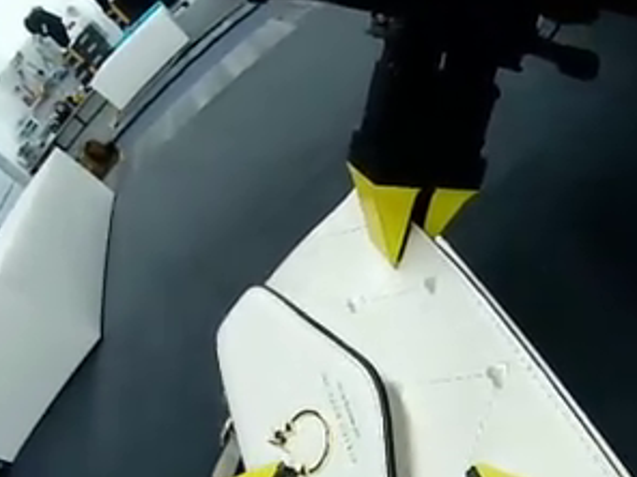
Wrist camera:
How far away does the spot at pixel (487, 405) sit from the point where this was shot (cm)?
13.4 centimetres
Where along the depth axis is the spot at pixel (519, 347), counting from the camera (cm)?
13.5 centimetres
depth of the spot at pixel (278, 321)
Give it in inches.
8.6 inches
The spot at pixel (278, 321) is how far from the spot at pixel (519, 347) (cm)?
11.8 centimetres
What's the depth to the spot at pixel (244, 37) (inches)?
35.3 inches
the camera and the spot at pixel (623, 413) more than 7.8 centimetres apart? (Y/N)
Y
